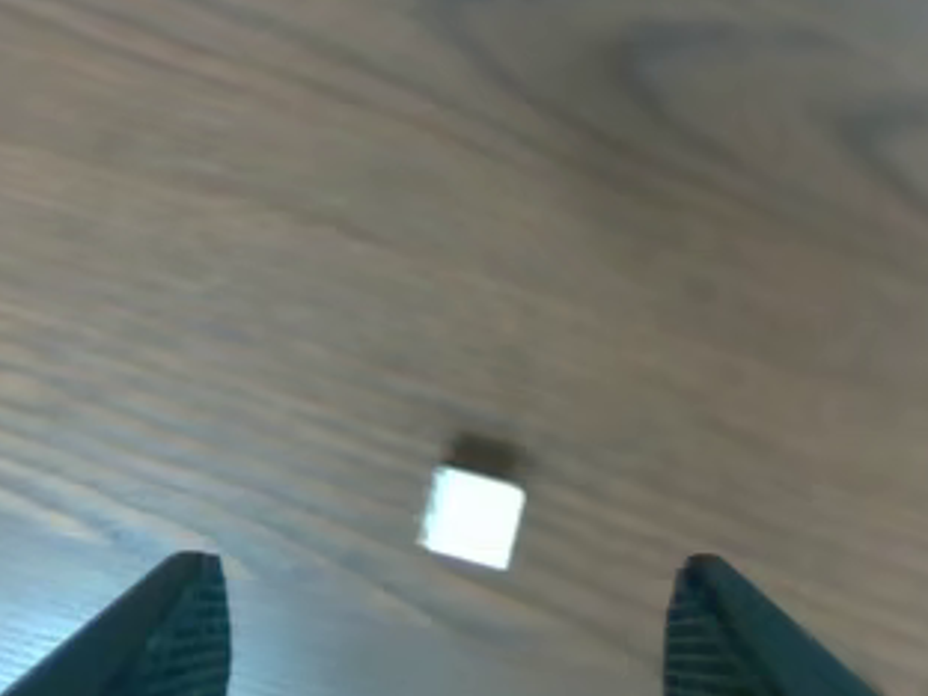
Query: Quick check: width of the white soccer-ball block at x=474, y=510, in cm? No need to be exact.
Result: 3
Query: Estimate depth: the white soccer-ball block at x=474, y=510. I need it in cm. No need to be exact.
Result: 36
